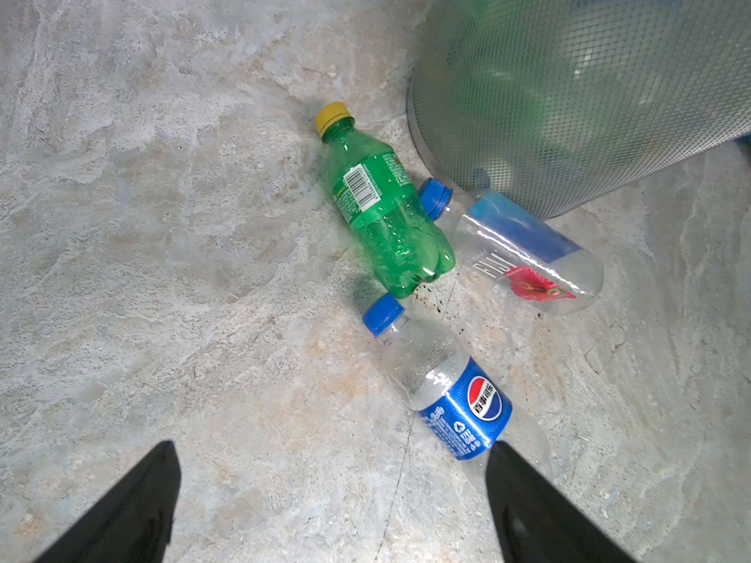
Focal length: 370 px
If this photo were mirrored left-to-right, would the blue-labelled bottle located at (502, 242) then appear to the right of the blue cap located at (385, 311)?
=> no
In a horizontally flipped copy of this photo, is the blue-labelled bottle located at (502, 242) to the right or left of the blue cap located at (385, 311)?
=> left
